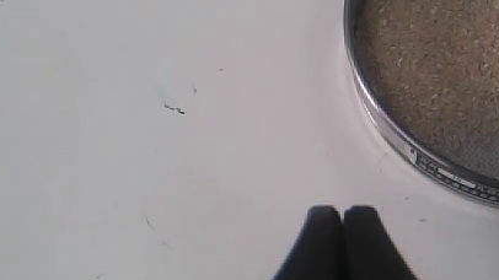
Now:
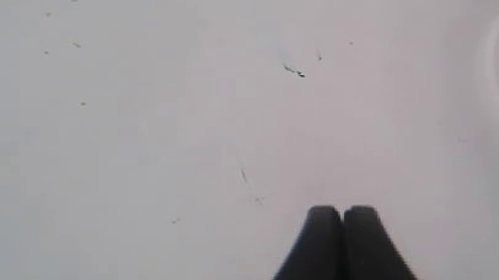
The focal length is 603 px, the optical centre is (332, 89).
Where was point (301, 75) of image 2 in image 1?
[181, 112]
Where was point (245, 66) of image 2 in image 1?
[128, 111]
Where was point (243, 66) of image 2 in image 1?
[127, 111]
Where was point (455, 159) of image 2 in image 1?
[319, 175]
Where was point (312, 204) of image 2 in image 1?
[210, 239]
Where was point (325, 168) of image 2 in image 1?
[215, 203]
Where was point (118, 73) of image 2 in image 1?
[9, 136]
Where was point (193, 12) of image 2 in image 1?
[66, 56]
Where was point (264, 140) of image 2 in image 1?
[160, 185]
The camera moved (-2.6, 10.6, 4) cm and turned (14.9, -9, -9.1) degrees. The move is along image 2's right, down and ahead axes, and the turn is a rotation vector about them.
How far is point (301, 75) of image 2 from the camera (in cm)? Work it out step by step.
Match in image 1: (181, 112)
Lens distortion: small
With the camera's turn undone = (181, 112) rotated by (-14.9, 9, 9.1) degrees = (260, 254)
Parallax in y = 254 - 75 = 179 px
Pixels from centre = 254 - 89 = 165 px
Depth = (focal length * move down - pixels from centre * move ahead) / parallax = (603 * 10.6 - 165 * 4) / 179 = (6391.8 - 660) / 179 = 5731.8 / 179 = 32.0 cm
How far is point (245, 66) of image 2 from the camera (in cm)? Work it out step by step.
Match in image 1: (128, 111)
Lens distortion: small
With the camera's turn undone = (128, 111) rotated by (-14.9, 9, 9.1) degrees = (210, 243)
Parallax in y = 243 - 66 = 177 px
Pixels from centre = 243 - 89 = 154 px
Depth = (focal length * move down - pixels from centre * move ahead) / parallax = (603 * 10.6 - 154 * 4) / 177 = (6391.8 - 616) / 177 = 5775.8 / 177 = 32.6 cm
